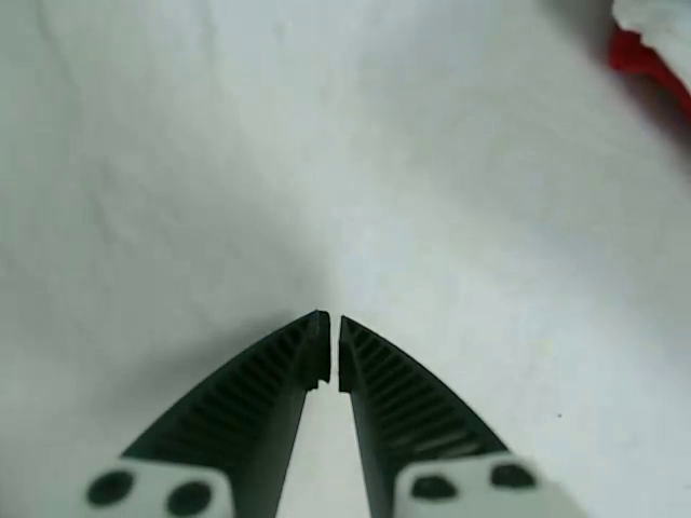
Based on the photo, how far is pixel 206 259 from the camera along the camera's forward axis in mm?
127

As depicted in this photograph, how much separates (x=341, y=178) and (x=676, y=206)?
0.11 metres

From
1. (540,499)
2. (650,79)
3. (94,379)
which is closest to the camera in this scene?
(540,499)

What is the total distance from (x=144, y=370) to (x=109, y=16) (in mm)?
89

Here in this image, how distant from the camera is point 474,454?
0.08m

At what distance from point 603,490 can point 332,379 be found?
0.306 ft

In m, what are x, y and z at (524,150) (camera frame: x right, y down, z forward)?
(0.050, -0.032, 0.144)

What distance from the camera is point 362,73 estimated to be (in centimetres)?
13.4

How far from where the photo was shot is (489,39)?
141 mm

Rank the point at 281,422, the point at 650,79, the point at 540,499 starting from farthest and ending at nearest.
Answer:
the point at 650,79
the point at 281,422
the point at 540,499

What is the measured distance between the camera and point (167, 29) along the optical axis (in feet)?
0.41

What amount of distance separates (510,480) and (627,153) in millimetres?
117

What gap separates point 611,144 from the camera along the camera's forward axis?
0.489ft

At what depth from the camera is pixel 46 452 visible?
121 millimetres

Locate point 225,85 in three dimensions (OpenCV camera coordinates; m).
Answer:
(-0.034, -0.045, 0.127)

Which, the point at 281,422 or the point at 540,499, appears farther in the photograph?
the point at 281,422

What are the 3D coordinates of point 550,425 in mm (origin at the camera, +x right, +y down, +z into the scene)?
(58, 50, 147)

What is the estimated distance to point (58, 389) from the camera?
0.12 m

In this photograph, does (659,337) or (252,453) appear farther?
(659,337)

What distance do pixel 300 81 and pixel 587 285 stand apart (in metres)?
0.10

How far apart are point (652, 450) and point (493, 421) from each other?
0.06m

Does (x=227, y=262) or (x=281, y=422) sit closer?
(x=281, y=422)

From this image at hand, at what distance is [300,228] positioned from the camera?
0.13m
